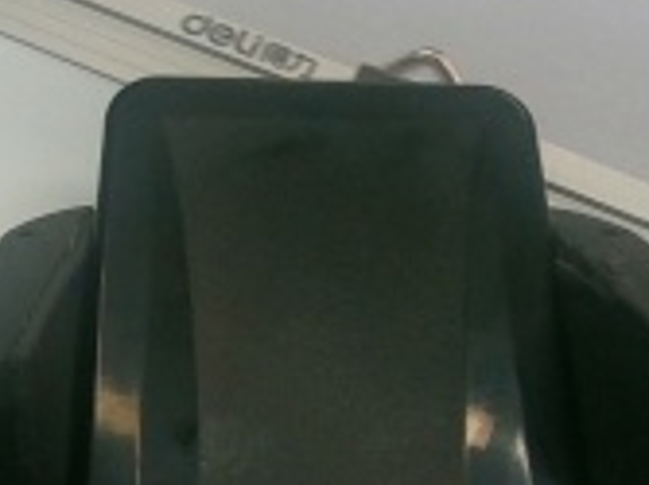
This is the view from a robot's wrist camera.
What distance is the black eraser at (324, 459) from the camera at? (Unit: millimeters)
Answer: Around 77 millimeters.
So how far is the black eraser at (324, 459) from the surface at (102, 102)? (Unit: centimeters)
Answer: ~7.6 centimeters
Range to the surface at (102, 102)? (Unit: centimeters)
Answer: Estimated at 13.0 centimeters.
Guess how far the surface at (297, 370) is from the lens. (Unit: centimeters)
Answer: Roughly 8.1 centimeters.
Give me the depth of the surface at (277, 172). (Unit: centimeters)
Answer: Roughly 9.2 centimeters.
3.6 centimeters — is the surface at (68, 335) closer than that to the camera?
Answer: no
